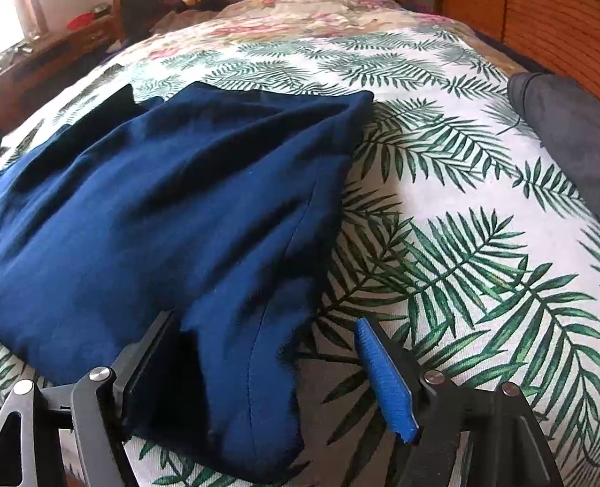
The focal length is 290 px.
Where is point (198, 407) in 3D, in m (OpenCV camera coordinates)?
(-0.036, 0.061, 0.090)

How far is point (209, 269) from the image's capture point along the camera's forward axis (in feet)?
0.420

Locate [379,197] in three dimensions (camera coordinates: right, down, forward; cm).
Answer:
(5.6, -3.2, 19.8)

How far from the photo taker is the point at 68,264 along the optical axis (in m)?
0.123

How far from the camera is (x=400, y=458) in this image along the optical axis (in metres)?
0.085

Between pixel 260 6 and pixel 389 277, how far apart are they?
1.584 metres

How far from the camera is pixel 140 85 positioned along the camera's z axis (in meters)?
0.472

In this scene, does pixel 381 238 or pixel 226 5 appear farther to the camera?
pixel 226 5

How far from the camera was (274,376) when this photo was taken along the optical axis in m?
0.094

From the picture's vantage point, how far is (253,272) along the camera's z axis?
4.81 inches

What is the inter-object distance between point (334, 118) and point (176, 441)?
0.769ft

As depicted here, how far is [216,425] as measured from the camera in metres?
0.085

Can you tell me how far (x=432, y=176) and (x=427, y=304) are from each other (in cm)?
11.3

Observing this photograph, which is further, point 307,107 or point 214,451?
point 307,107

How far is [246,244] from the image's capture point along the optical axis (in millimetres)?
135

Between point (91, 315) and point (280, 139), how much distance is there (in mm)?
170

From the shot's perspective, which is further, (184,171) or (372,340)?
(184,171)

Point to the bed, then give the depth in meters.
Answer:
[463, 221], 0.166 meters
